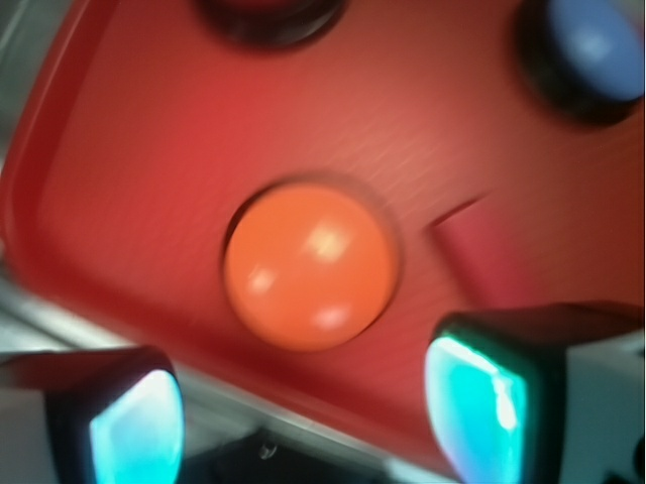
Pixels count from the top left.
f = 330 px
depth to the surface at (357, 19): 18 cm
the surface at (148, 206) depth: 18 cm
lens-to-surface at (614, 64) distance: 15 cm
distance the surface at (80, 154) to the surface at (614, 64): 29 cm
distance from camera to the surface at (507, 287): 17 cm
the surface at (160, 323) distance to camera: 18 cm
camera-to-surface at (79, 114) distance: 18 cm
